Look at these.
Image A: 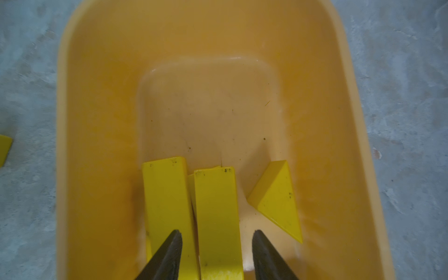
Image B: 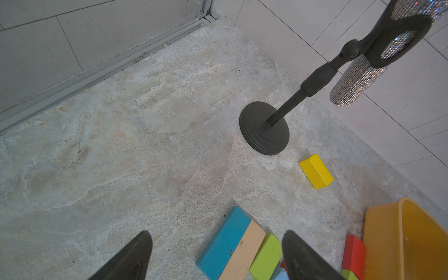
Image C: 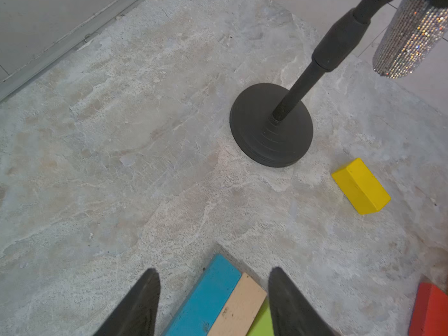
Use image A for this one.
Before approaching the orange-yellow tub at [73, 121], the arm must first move 7.9 centimeters to the left and 6.1 centimeters up.
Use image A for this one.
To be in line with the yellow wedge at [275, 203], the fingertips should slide 4.2 centimeters to the right.
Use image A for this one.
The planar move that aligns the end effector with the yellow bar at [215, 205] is 0.1 centimeters to the left and 1.1 centimeters up.
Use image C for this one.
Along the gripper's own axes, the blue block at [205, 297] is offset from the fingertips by 0.9 centimeters to the left, 10.8 centimeters down and 5.5 centimeters forward.
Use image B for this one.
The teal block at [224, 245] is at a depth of 20.1 centimeters.
